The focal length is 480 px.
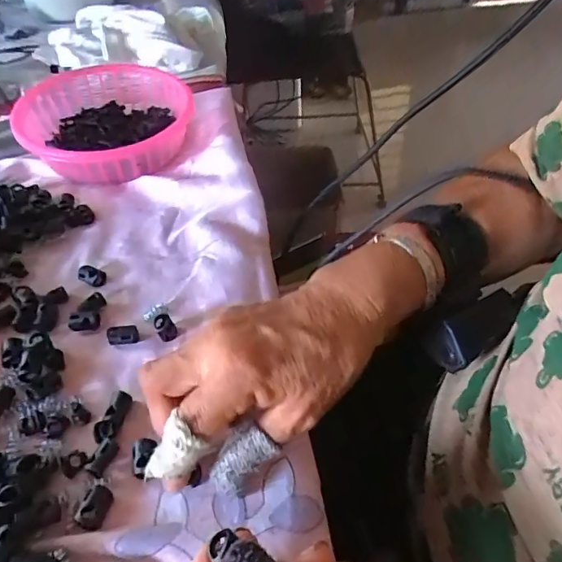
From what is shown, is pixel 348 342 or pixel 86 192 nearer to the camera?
pixel 348 342

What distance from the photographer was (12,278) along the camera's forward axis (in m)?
0.379

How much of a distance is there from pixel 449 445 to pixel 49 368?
0.254 m

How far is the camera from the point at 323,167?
1.085m

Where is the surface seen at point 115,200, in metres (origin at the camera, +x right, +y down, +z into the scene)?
(-0.155, -0.076, 0.454)

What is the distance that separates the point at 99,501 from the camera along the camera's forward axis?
0.825 ft

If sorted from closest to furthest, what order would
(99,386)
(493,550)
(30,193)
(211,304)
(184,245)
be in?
(493,550) → (99,386) → (211,304) → (184,245) → (30,193)

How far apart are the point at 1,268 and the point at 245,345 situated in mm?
260

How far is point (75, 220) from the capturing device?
1.397ft

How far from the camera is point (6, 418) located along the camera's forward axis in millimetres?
292

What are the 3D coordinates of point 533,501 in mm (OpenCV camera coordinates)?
(111, 97, 210)

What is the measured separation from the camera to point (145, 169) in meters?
0.470

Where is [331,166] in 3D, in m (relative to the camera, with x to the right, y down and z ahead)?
(0.114, -0.259, 1.088)

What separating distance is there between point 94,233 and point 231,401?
25.7 centimetres

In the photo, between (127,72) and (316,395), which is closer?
(316,395)

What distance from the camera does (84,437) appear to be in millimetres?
282

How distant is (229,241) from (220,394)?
190mm

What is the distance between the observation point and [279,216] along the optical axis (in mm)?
1015

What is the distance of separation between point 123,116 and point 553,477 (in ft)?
1.744

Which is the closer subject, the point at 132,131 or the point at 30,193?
the point at 30,193

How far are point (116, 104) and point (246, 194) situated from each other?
247 mm

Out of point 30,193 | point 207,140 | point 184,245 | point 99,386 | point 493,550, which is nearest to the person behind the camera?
point 493,550

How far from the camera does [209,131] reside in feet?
1.670
